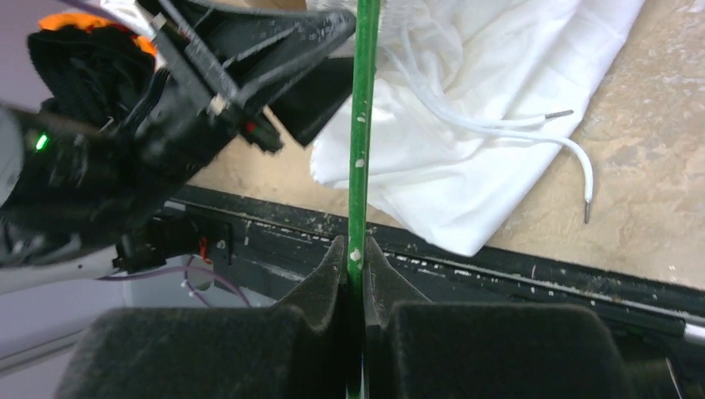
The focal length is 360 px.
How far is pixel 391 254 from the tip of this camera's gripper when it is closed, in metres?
0.276

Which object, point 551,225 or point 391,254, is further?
point 391,254

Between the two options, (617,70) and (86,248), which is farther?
(617,70)

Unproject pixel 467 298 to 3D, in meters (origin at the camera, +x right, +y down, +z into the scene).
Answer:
(0.112, 0.096, 0.373)

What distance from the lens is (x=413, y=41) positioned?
1.015 feet

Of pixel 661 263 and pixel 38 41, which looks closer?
pixel 661 263

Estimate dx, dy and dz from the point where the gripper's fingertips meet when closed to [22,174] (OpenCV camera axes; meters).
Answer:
(-0.152, -0.029, 0.013)

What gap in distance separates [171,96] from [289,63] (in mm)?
81

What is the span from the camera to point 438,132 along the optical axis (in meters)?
0.324

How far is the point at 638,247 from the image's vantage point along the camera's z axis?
29.0 cm

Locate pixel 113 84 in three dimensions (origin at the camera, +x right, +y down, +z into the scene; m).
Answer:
(-0.360, -0.178, 0.523)

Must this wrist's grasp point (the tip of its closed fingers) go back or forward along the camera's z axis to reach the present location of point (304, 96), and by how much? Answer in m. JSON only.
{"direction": "forward", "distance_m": 0.107}

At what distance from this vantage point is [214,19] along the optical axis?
0.208 m

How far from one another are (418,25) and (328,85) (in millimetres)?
108

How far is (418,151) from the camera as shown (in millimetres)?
347

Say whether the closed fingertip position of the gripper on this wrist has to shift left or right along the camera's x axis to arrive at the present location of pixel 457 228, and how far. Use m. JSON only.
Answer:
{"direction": "right", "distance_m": 0.093}

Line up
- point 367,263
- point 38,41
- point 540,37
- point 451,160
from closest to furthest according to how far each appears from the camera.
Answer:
1. point 367,263
2. point 540,37
3. point 451,160
4. point 38,41

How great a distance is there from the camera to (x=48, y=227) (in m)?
0.205

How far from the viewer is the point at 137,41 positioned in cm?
52.2

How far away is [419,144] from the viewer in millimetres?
340

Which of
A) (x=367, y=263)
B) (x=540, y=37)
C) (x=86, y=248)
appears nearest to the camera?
(x=367, y=263)

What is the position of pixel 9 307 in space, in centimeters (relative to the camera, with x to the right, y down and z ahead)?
(-64.0, 18.6, 65.4)

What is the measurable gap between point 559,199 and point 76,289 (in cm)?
89.2

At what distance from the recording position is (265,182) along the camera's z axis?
522 mm

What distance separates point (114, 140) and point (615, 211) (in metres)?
0.371

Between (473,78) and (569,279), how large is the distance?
0.198 meters

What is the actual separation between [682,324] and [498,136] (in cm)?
20.5
